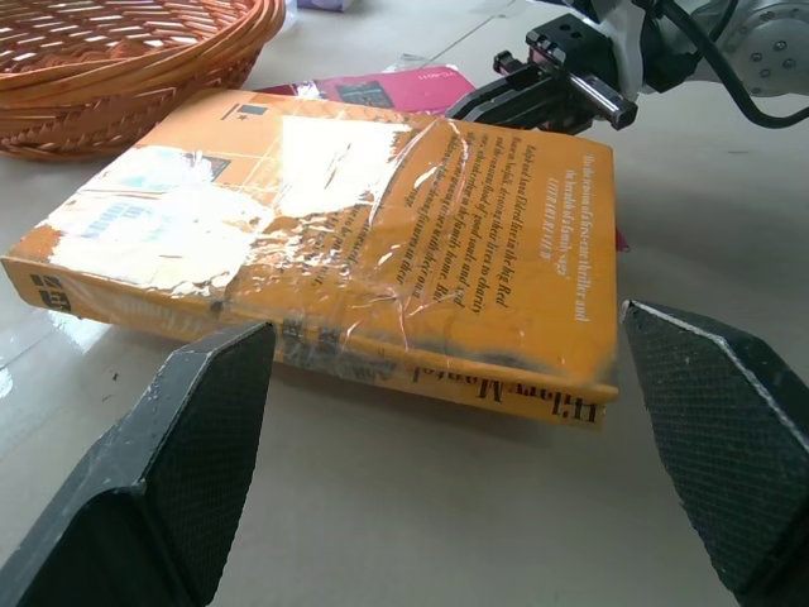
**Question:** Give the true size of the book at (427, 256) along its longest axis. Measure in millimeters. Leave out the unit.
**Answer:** 224

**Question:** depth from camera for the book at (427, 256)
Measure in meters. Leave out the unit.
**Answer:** 0.187

